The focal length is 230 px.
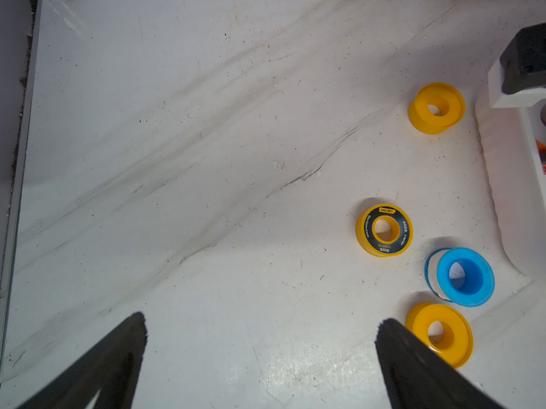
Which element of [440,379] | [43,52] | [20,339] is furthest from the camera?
[43,52]

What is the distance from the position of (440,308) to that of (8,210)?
23.41 inches

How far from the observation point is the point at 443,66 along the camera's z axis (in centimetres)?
30.4

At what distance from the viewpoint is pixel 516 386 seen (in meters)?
0.235

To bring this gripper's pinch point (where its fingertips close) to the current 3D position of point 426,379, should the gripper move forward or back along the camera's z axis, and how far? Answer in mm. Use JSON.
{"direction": "back", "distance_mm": 25}

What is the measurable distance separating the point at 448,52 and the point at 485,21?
0.068 m

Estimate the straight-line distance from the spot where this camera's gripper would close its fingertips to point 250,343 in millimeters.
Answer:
187

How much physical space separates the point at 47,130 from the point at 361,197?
44.1 centimetres

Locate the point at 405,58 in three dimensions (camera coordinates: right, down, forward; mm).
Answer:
(178, -183, 309)

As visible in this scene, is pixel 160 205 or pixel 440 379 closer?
pixel 440 379

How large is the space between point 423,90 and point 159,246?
36.9 centimetres

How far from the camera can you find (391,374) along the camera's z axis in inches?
3.48

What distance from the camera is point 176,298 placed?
269 mm

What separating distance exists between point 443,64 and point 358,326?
33.0cm

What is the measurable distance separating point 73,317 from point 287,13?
472 mm

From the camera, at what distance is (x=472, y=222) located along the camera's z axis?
265mm

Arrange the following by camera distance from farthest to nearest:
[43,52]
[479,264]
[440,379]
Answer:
[43,52] → [479,264] → [440,379]

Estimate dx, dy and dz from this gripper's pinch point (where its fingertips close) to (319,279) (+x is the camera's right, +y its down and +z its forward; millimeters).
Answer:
(55, 31, 168)

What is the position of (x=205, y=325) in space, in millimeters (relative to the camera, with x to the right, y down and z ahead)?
(-77, 129, 262)

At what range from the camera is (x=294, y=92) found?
0.310m

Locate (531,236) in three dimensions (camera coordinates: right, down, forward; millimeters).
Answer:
(241, 28, 218)

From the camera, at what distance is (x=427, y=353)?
0.075 metres

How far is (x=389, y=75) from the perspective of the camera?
30.6cm

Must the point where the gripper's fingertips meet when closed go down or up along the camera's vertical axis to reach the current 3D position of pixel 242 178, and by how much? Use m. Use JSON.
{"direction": "up", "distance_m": 0.081}

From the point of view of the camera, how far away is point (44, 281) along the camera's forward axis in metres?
0.282

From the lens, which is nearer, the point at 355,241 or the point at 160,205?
the point at 355,241

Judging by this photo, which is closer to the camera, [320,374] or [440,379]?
[440,379]
